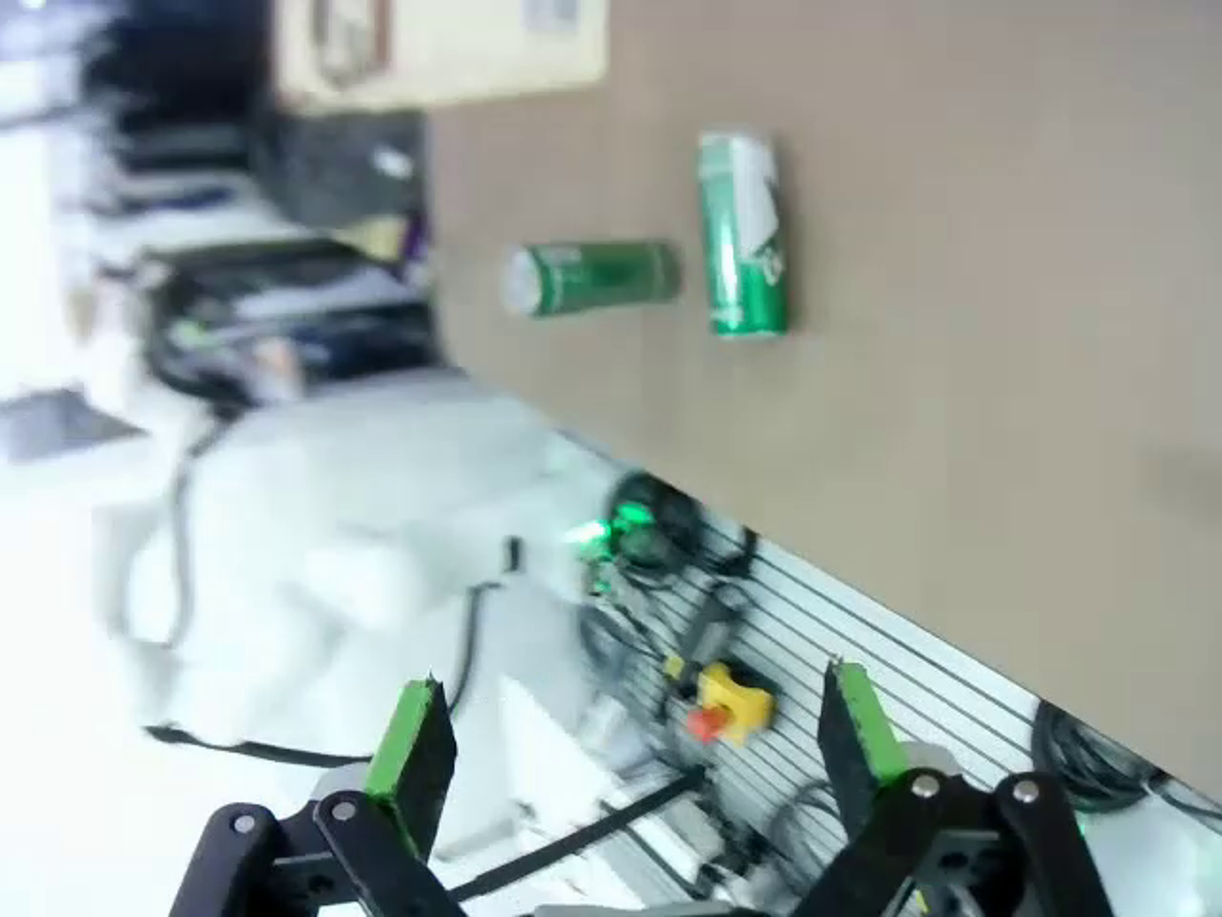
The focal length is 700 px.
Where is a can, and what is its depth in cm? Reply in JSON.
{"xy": [739, 190], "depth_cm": 39.9}
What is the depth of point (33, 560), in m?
1.033
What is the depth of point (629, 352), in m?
0.596
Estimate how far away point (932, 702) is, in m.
0.541
